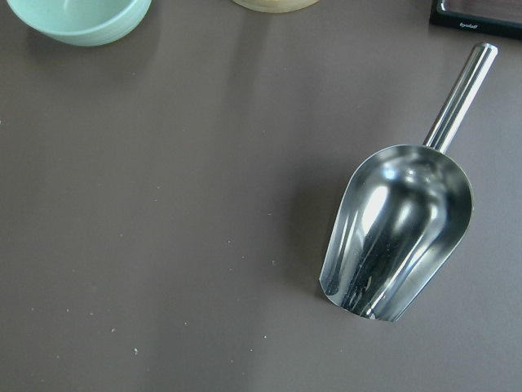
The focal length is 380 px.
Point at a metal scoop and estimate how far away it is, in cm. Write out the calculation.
Pixel: (406, 207)
Edges: (369, 157), (471, 198)
Size in the image = √((471 − 369)² + (198 − 157)²) = 110 px
Real size ≈ 8.4 cm
Depth = focal length × real size / size in the image = 380 × 8.4 / 110 = 29.0 cm
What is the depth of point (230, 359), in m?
0.323
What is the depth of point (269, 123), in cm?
35.3
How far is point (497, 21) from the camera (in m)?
0.341
